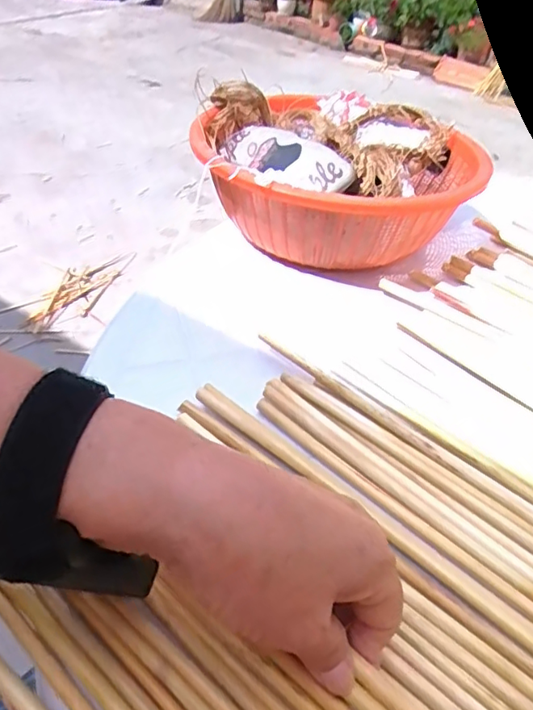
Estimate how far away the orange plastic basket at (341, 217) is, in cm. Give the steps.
Opposite edges: (192, 122), (482, 192)
Physical size ≈ 28.1 cm
Size in pixels = √((482 - 192)² + (192 - 122)²) = 298 px
Focal length ≈ 560 px
Distance from the camera = focal length · physical size / size in pixels = 560 · 28.1 / 298 = 52.8 cm
